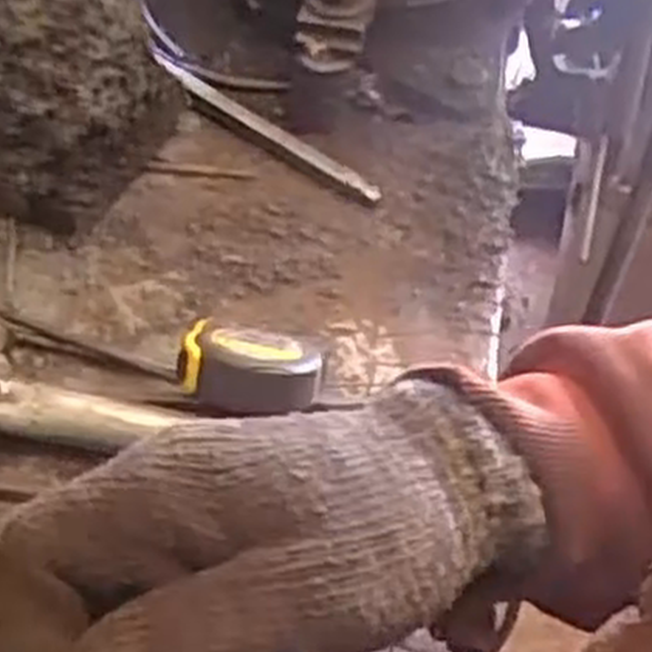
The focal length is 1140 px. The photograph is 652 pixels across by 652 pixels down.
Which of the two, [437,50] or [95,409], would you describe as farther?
[437,50]

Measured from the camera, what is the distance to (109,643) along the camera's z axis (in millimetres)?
276

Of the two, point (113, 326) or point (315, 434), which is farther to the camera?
point (113, 326)

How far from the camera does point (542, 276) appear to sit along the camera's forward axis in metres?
1.72

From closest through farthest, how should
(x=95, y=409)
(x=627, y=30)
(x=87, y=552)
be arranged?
(x=87, y=552), (x=95, y=409), (x=627, y=30)

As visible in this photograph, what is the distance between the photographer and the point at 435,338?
539mm

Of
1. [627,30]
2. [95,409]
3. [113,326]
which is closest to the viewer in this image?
[95,409]

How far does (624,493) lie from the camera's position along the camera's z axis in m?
0.32

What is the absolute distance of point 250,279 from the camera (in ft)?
1.81

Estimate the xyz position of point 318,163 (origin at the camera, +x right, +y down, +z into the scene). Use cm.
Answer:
(-0.4, -8.4, 59.4)

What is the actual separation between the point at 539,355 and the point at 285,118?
30.2cm

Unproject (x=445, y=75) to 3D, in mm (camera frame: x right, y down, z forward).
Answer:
(63, -134, 623)

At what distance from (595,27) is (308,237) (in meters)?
0.30

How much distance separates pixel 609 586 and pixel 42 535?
6.41 inches

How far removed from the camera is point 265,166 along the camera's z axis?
594 millimetres

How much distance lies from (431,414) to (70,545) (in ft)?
0.34

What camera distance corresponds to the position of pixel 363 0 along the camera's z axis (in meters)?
0.57

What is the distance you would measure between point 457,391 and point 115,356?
222 mm

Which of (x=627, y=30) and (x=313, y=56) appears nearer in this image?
(x=313, y=56)

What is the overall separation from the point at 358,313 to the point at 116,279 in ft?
0.38

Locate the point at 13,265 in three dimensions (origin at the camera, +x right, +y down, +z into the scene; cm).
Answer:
(-15.1, -2.9, 54.2)

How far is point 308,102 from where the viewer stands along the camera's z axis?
0.62m

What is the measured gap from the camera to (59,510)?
28.5cm
